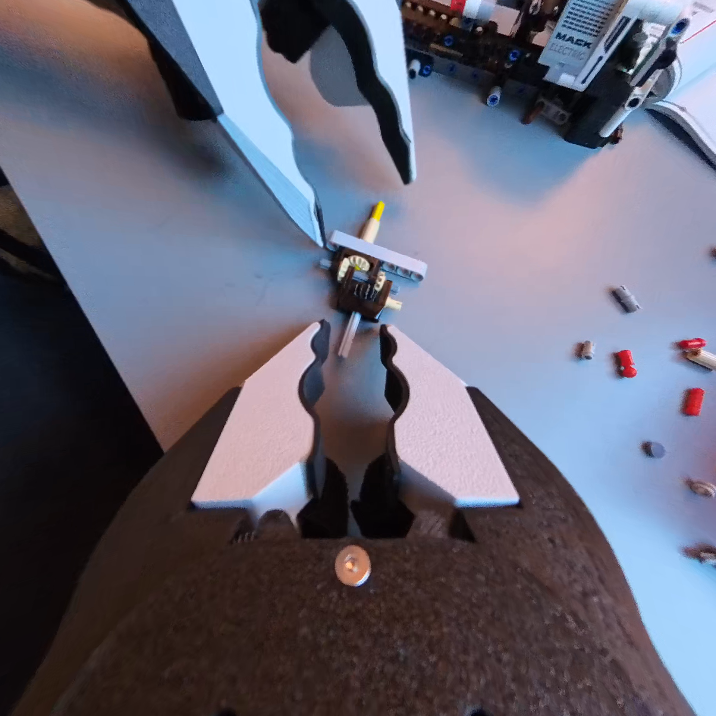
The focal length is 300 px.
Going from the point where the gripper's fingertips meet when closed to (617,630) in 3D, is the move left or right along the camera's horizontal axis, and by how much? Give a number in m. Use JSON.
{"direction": "right", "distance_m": 0.040}

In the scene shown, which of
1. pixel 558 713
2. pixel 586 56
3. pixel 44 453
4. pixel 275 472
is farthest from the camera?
pixel 586 56

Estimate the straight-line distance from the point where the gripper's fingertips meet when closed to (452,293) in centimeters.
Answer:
5.8

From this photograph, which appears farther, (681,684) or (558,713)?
(681,684)

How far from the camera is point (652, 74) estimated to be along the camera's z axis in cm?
15.2

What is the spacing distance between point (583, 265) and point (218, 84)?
199mm

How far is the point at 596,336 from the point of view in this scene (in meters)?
0.165

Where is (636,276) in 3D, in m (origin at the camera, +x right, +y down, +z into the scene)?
(0.164, -0.048, 0.176)

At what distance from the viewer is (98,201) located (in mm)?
162

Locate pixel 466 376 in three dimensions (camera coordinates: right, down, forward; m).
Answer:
(0.056, 0.009, 0.154)

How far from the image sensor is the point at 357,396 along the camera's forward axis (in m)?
0.147

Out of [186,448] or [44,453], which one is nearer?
[186,448]

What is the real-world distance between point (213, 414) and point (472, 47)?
0.860ft

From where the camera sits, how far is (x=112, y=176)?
0.547 ft

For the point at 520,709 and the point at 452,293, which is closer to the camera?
the point at 520,709

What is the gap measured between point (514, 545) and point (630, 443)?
0.145m

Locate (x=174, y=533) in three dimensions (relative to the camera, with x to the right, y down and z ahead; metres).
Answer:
(-0.035, 0.034, 0.058)

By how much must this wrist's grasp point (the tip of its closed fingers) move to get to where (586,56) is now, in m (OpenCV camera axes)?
(0.123, -0.146, 0.008)

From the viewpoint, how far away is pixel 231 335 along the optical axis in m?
0.150

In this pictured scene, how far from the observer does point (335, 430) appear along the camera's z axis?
0.143m

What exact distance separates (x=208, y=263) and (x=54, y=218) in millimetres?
84

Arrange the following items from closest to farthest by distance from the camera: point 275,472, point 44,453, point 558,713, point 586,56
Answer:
point 558,713 → point 275,472 → point 44,453 → point 586,56

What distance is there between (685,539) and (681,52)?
291 millimetres

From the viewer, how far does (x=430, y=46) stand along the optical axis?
0.647 feet

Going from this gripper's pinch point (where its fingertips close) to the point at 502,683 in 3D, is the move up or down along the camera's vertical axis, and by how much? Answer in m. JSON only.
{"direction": "down", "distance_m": 0.057}

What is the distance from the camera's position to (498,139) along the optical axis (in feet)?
0.639

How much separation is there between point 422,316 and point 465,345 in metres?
0.027
